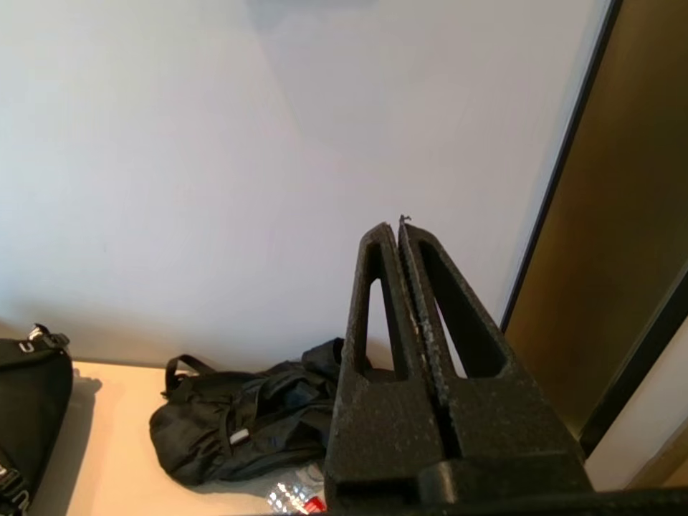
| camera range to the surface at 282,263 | 76 cm |
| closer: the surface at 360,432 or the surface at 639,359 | the surface at 360,432 |
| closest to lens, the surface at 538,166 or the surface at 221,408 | the surface at 538,166 |
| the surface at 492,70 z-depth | 54 cm |
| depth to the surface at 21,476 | 64 cm |
